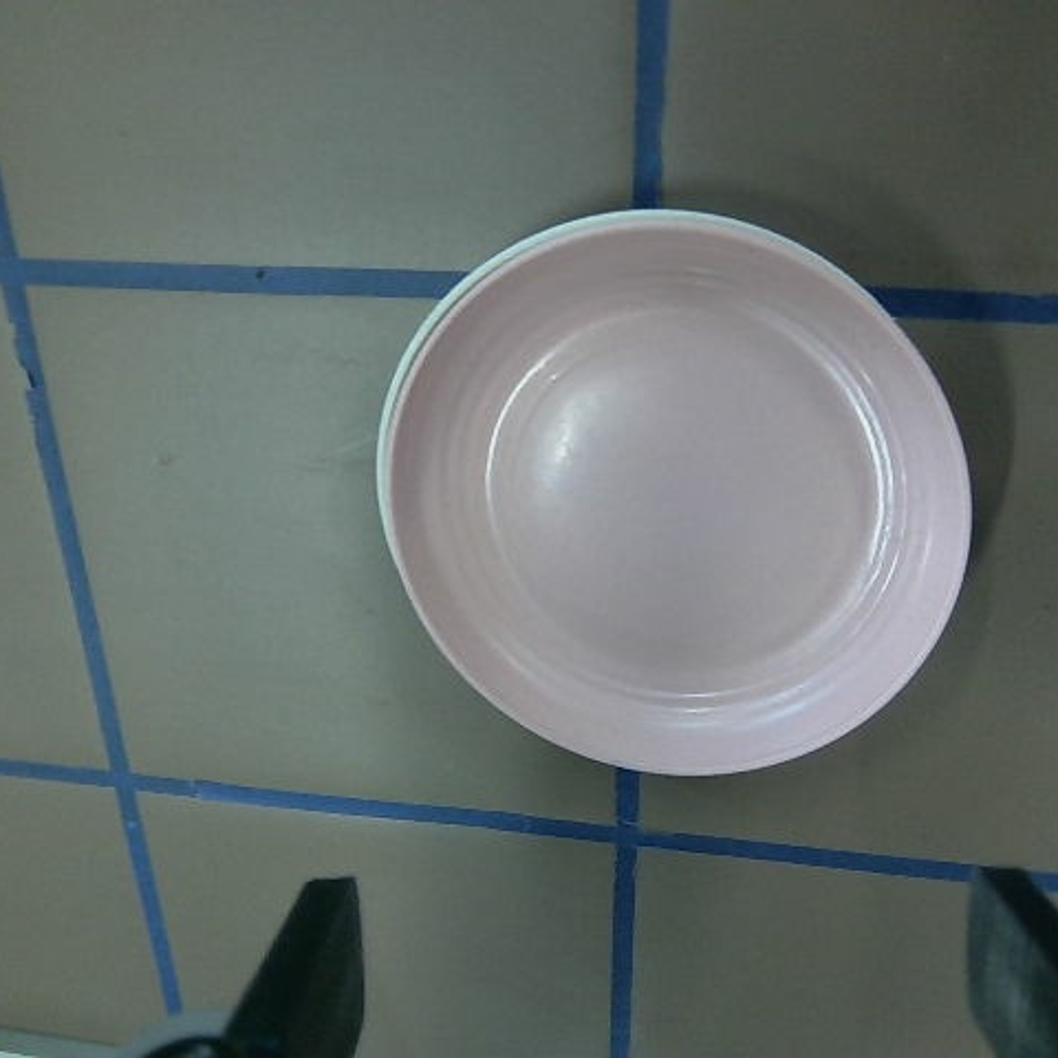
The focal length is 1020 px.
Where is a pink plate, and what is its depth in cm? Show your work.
Location: (673, 486)
Edge pixels: (512, 250), (837, 737)
Size in the image = sqrt((837 - 512)^2 + (737 - 250)^2) = 585 px
Actual size: about 20.7 cm
Distance from the camera = focal length * actual size / size in the image = 1020 * 20.7 / 585 = 36.1 cm
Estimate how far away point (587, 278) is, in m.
0.342
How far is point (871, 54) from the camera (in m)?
0.315
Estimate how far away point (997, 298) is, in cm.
33.9
